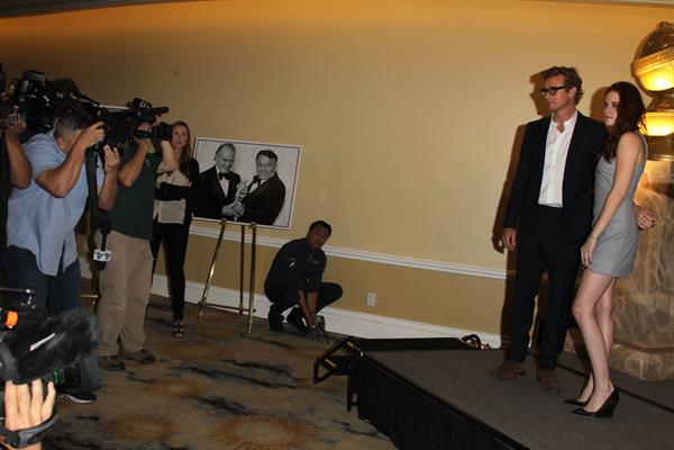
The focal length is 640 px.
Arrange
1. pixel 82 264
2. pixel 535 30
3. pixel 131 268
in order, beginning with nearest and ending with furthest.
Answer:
pixel 131 268 < pixel 535 30 < pixel 82 264

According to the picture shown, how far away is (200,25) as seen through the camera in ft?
20.0

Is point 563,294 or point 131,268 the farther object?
point 131,268

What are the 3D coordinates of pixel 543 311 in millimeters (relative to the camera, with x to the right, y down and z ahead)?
(1555, 648, 4805)

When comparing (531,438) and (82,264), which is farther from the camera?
(82,264)

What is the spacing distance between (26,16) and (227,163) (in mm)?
3519

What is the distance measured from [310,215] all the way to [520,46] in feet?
7.18

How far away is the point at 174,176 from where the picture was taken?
4496 millimetres

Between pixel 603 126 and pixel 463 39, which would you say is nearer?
pixel 603 126

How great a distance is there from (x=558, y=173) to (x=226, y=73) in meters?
3.79

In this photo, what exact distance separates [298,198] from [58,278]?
121 inches

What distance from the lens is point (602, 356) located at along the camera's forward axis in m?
2.68

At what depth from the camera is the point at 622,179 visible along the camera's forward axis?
8.60 feet

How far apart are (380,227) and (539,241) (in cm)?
233

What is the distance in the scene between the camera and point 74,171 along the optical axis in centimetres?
250

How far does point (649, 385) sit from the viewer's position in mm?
3539

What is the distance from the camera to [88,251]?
6.43 m

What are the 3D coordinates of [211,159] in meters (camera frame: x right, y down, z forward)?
(-1.11, -0.58, 5.65)

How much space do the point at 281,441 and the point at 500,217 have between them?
9.12 ft

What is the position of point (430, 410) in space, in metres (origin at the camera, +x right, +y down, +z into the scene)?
(0.41, 0.81, 2.80)

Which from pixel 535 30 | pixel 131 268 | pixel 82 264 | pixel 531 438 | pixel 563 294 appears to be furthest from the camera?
pixel 82 264

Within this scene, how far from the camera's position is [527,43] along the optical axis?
4.87 m

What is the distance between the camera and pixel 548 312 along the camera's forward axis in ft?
9.91
